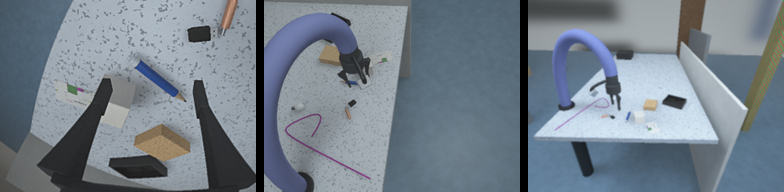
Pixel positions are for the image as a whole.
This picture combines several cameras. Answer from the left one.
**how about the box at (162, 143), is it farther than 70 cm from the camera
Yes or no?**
No

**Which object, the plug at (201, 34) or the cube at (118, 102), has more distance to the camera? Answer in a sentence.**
That's the cube.

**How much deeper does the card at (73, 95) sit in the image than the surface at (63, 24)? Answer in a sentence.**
That's about 9.5 cm.

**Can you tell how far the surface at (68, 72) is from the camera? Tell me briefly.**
Roughly 26.9 cm.

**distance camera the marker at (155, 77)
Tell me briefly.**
About 22.3 cm from the camera.

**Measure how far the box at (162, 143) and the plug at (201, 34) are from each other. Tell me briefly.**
21.7 cm

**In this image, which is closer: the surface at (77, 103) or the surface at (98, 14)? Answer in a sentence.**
That would be the surface at (98, 14).

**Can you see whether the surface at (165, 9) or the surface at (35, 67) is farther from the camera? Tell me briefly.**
The surface at (35, 67).

